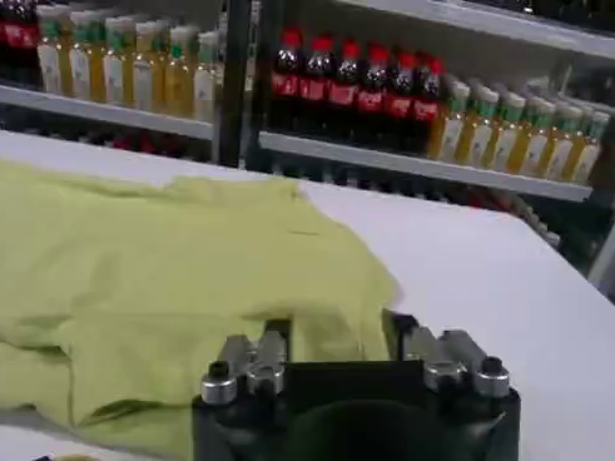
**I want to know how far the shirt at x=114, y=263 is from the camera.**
33.4 cm

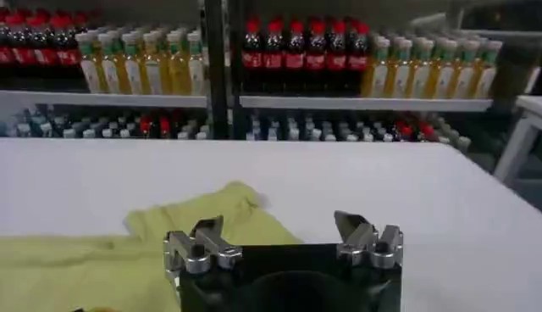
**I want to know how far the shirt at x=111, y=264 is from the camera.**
26.8 cm

